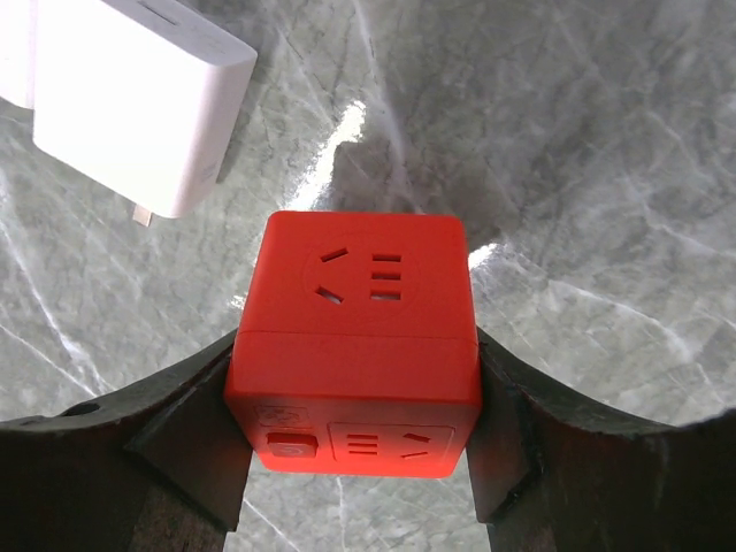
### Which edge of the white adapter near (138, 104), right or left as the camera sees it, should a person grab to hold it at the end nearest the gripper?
right

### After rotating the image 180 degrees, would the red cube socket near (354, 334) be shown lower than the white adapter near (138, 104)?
no

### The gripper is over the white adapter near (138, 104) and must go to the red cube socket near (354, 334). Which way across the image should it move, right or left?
right

